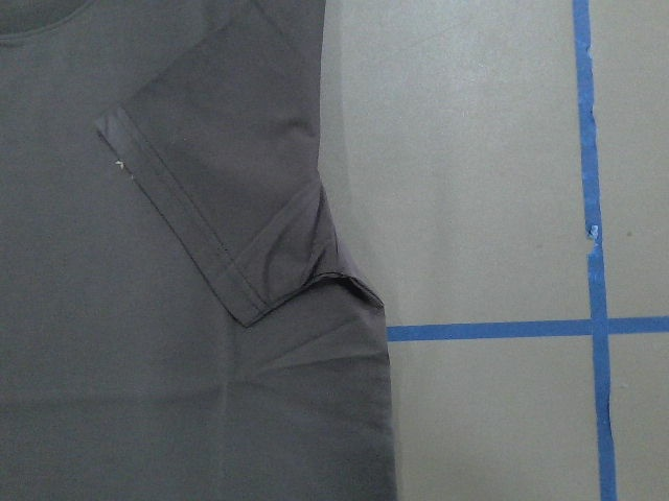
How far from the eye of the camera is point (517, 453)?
0.990 feet

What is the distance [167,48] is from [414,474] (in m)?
0.326

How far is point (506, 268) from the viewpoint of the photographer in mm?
306

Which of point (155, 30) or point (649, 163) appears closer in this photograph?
point (649, 163)

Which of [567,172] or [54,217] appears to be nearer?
[567,172]

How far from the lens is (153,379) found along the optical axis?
0.321 meters

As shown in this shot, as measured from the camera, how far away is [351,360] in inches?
12.16

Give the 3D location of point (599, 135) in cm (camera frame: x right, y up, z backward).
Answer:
(16.6, 7.2, -30.5)

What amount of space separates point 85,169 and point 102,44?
0.289 ft

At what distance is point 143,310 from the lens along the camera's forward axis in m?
0.323

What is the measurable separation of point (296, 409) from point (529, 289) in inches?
6.58

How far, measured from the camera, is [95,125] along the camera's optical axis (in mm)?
332

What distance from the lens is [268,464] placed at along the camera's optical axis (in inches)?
12.31

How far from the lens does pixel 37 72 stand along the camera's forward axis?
0.336 meters

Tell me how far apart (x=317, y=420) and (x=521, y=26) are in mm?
286

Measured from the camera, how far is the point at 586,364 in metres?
0.300

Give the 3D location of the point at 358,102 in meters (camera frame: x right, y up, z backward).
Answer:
(0.015, 0.096, -0.318)

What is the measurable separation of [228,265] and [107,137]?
12.3cm

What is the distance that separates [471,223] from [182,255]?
19.1 centimetres

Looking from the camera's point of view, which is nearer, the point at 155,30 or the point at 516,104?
the point at 516,104

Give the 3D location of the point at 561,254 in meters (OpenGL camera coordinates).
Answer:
(0.142, -0.003, -0.304)
